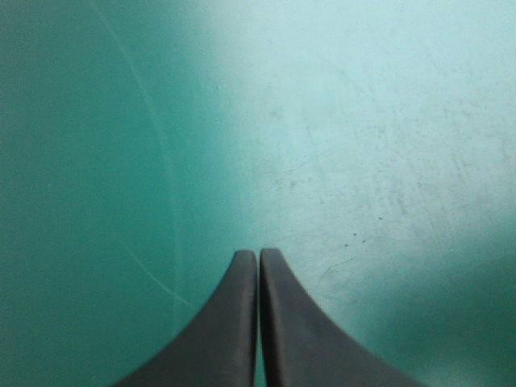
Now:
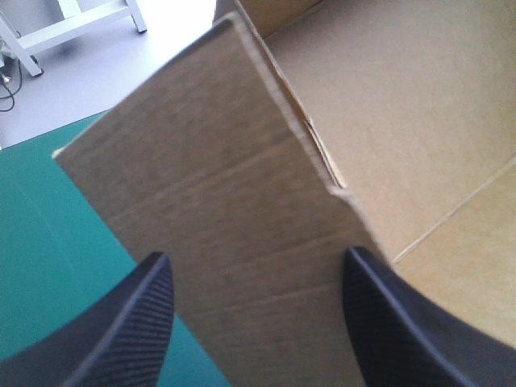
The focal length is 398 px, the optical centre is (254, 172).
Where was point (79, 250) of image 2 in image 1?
[192, 103]
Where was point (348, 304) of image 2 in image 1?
on the gripper
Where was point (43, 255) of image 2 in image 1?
[145, 99]
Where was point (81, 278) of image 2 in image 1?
[194, 139]
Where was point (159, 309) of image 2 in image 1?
on the gripper
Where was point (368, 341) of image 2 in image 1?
on the gripper
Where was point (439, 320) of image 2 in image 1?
on the gripper
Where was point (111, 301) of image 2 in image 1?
on the gripper
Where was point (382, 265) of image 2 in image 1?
on the gripper
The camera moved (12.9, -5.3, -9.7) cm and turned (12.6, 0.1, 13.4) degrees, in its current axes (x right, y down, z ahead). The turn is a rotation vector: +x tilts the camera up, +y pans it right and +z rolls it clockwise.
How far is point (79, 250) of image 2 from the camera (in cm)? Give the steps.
Same point in image 1: (192, 103)
Lens distortion: small
Without the rotation = (192, 103) rotated by (-12.6, -0.1, -13.4) degrees = (188, 207)
Disparity in x = 188 - 79 = 109 px
Pixels from centre = 188 - 254 = -66 px
Depth = (focal length * move right - pixels from centre * move ahead) / disparity = (398 * 12.9 - (-66) * (-9.7)) / 109 = (5134.2 - 640.2) / 109 = 4494 / 109 = 41.2 cm
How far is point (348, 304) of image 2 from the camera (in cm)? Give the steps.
Same point in image 1: it moves with the camera, so can't triangulate
Depth by eye: about 11.2 cm
